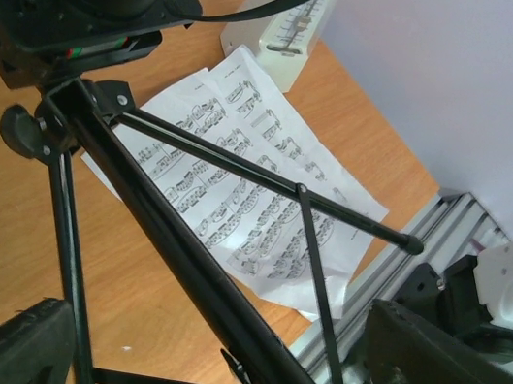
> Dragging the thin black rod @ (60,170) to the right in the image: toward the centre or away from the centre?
toward the centre
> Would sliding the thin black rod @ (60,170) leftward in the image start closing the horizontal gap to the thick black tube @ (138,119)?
no
